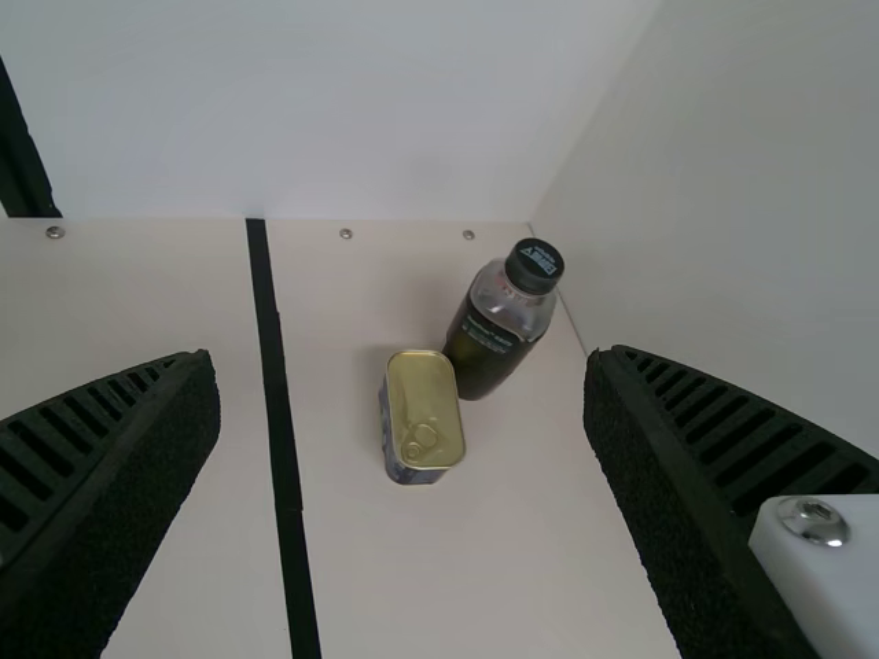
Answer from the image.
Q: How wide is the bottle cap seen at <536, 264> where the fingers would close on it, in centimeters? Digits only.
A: 3.8
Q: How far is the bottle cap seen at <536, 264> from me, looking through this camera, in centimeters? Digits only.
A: 37.6
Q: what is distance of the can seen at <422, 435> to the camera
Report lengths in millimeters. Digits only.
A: 409
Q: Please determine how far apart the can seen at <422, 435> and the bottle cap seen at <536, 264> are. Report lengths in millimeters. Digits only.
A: 153
